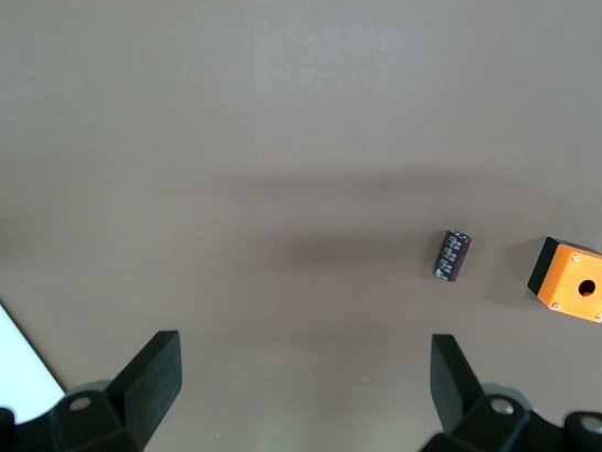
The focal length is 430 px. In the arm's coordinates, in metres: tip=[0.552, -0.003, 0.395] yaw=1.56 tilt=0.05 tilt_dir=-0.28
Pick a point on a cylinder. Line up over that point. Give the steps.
Cylinder: at (453, 255)
Going straight down, the gripper lands at: (330, 186)
Offset right in the image ≈ 0.156 m
Offset up in the image ≈ -0.087 m
Image right, in the arm's axes = (cos(yaw), sin(yaw)) = (cos(1.56), sin(1.56)) = (0.011, 1.000)
Image up, in the arm's axes = (-sin(yaw), cos(yaw)) = (-1.000, 0.011)
Move = offset right · image right + offset up · image up = 0.156 · (0.011, 1.000) + (-0.087) · (-1.000, 0.011) = (0.089, 0.155) m
New position = tip + move = (0.552, -0.003) + (0.089, 0.155) = (0.641, 0.152) m
Distance to move = √(0.089² + 0.155²) = 0.179 m
Lined up before moving (within 0.02 m)? 0.179 ≥ 0.02, so no
